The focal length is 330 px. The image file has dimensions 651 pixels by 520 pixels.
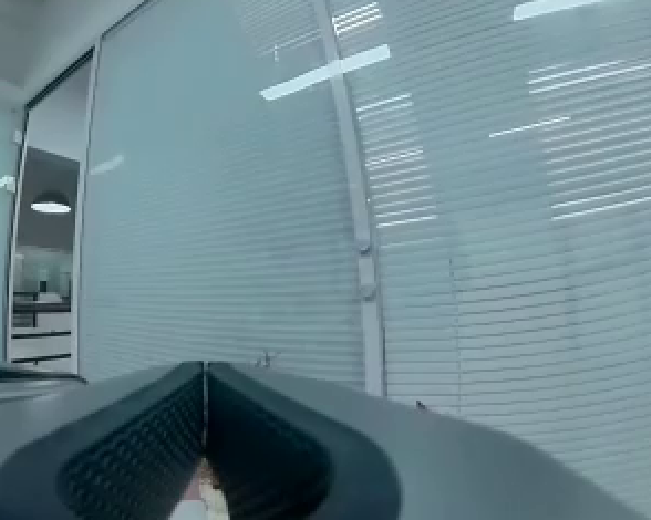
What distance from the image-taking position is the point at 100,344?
1059 millimetres

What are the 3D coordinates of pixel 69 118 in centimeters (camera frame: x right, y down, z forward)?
(-170.2, -94.0, 167.6)

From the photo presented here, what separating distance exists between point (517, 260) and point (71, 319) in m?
1.492

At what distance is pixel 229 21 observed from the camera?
0.940 metres

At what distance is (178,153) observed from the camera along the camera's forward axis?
986 millimetres

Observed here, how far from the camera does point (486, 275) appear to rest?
0.715 metres

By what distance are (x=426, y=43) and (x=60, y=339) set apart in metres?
2.938

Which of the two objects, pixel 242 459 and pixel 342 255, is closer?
pixel 242 459

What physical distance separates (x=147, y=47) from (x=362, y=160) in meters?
1.068

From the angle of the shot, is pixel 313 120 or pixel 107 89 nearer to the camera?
pixel 313 120

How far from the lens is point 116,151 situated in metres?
1.096

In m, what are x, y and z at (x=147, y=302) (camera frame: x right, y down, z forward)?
(-0.566, 0.158, 0.996)

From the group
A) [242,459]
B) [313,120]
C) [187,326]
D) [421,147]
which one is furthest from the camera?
[187,326]

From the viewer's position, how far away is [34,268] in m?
1.902

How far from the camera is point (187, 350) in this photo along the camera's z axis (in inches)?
37.02

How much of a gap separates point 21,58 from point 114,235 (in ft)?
6.663

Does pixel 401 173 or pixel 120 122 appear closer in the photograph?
pixel 401 173

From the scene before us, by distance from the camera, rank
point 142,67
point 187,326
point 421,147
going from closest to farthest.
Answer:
point 421,147 → point 187,326 → point 142,67

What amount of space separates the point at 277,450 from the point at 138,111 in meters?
1.352

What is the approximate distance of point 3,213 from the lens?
56.16 inches

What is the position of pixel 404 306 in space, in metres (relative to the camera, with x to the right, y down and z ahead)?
(0.170, 0.101, 0.765)

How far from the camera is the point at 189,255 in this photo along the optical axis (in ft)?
3.121

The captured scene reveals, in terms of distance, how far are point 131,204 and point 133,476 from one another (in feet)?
3.915
